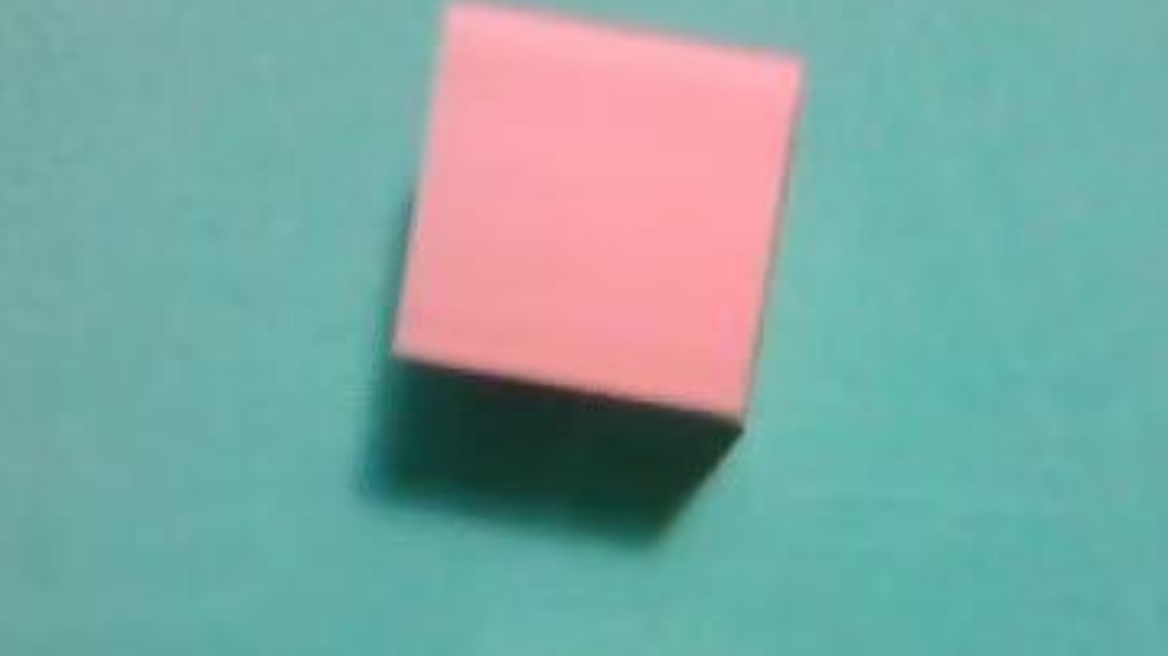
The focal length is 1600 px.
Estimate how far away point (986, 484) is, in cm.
16.3
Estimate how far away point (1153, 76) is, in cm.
16.0
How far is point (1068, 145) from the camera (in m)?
0.16
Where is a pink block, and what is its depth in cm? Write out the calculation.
Position in the image: (605, 164)
Edges: (568, 385), (627, 31)
Span in pixels = √((627 - 568)² + (385 - 31)²) = 359 px
Real span ≈ 2.9 cm
Depth = focal length × real span / span in pixels = 1600 × 2.9 / 359 = 12.9 cm
